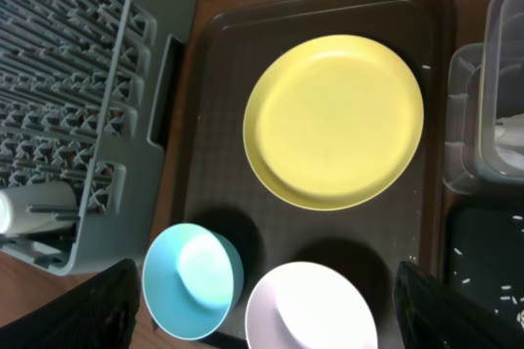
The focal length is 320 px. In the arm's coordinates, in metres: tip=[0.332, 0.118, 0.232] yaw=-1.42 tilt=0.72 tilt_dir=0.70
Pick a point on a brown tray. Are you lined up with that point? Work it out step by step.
Brown tray: pixel (359, 238)
Spot straight below the gripper: (365, 247)
Offset right in the picture ≈ -0.006 m
Offset up in the picture ≈ 0.008 m
Picture right, in the arm's axes = (cos(yaw), sin(yaw)) = (cos(-1.42), sin(-1.42)) = (0.150, -0.989)
Picture up, in the arm's axes = (-sin(yaw), cos(yaw)) = (0.989, 0.150)
Move = offset right * picture right + offset up * picture up = -0.006 * (0.150, -0.989) + 0.008 * (0.989, 0.150) = (0.007, 0.007) m
Goal = tip + move = (0.332, 0.118) + (0.007, 0.007) = (0.339, 0.125) m
Distance to move = sqrt(0.007^2 + 0.007^2) = 0.010 m
Lined up (within 0.02 m)? 0.010 < 0.02, so yes
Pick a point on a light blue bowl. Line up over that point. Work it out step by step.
Light blue bowl: pixel (193, 272)
Spot straight below the gripper: (365, 247)
Offset right in the picture ≈ -0.203 m
Offset up in the picture ≈ -0.037 m
Picture right, in the arm's axes = (cos(yaw), sin(yaw)) = (cos(-1.42), sin(-1.42)) = (0.150, -0.989)
Picture up, in the arm's axes = (-sin(yaw), cos(yaw)) = (0.989, 0.150)
Move = offset right * picture right + offset up * picture up = -0.203 * (0.150, -0.989) + (-0.037) * (0.989, 0.150) = (-0.067, 0.195) m
Goal = tip + move = (0.332, 0.118) + (-0.067, 0.195) = (0.265, 0.313) m
Distance to move = sqrt((-0.067)^2 + 0.195^2) = 0.206 m
Lined up to begin with (within 0.02 m)? 0.206 >= 0.02, so no
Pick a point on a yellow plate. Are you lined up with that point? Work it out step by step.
Yellow plate: pixel (334, 114)
Spot straight below the gripper: (365, 247)
Offset right in the picture ≈ -0.025 m
Offset up in the picture ≈ 0.138 m
Picture right, in the arm's axes = (cos(yaw), sin(yaw)) = (cos(-1.42), sin(-1.42)) = (0.150, -0.989)
Picture up, in the arm's axes = (-sin(yaw), cos(yaw)) = (0.989, 0.150)
Move = offset right * picture right + offset up * picture up = -0.025 * (0.150, -0.989) + 0.138 * (0.989, 0.150) = (0.133, 0.045) m
Goal = tip + move = (0.332, 0.118) + (0.133, 0.045) = (0.465, 0.163) m
Distance to move = sqrt(0.133^2 + 0.045^2) = 0.140 m
Lined up (within 0.02 m)? 0.140 >= 0.02, so no
